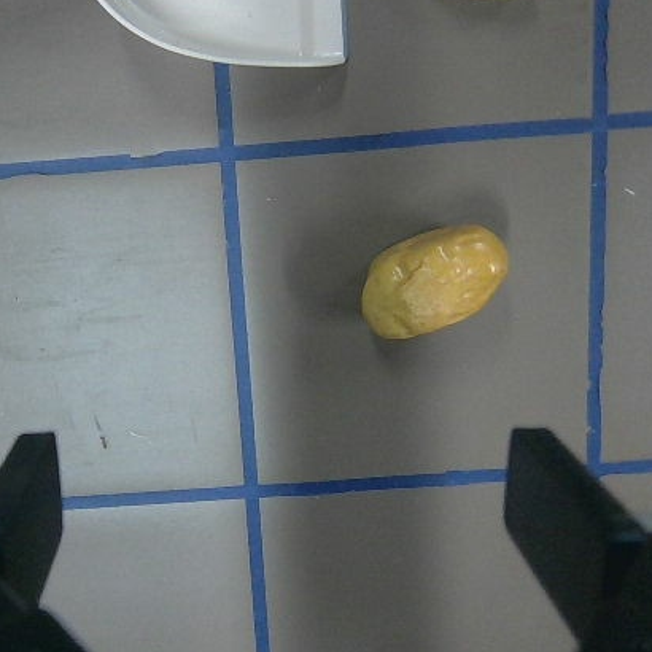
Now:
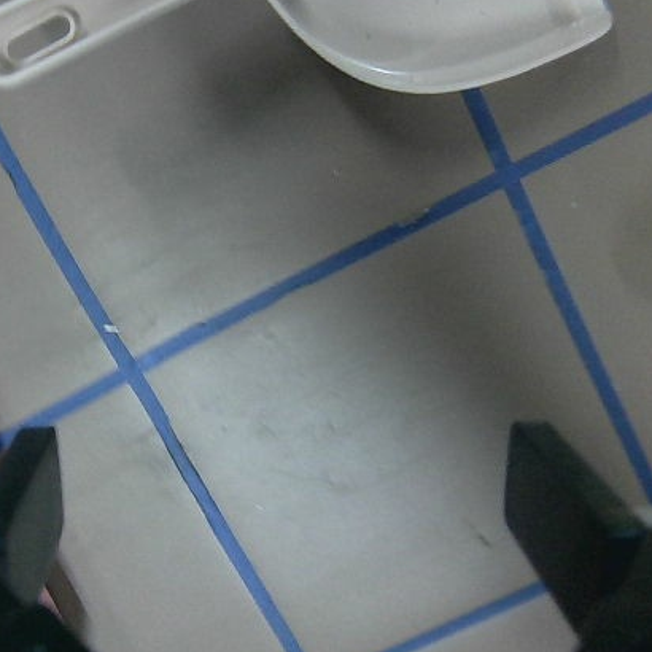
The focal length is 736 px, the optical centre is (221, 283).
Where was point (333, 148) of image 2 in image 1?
[102, 73]
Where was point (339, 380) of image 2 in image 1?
[36, 263]
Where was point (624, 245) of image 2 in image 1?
[299, 247]
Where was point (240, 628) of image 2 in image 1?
out of view
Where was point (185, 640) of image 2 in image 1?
out of view
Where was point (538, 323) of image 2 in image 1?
[210, 281]
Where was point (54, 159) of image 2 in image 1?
out of view
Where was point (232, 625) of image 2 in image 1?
out of view
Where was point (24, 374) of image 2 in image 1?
out of view
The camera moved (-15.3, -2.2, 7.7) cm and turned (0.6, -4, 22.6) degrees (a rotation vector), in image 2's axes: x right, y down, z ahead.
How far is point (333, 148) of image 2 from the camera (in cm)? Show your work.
Same point in image 1: (102, 73)
Lens distortion: small
Without the rotation = (102, 73) rotated by (-0.6, 4, -22.6) degrees = (84, 135)
Disparity in x = 84 - 333 = -249 px
Pixels from centre = 84 - 221 = -137 px
Depth = (focal length * move right - pixels from centre * move ahead) / disparity = (736 * (-15.3) - (-137) * 7.7) / (-249) = (-11260.8 - (-1054.9)) / (-249) = -10205.9 / (-249) = 41.0 cm
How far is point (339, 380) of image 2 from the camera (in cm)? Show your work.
Same point in image 1: (36, 263)
Lens distortion: small
Without the rotation = (36, 263) rotated by (-0.6, 4, -22.6) degrees = (96, 332)
Disparity in x = 96 - 339 = -243 px
Pixels from centre = 96 - 221 = -125 px
Depth = (focal length * move right - pixels from centre * move ahead) / disparity = (736 * (-15.3) - (-125) * 7.7) / (-243) = (-11260.8 - (-962.5)) / (-243) = -10298.3 / (-243) = 42.4 cm
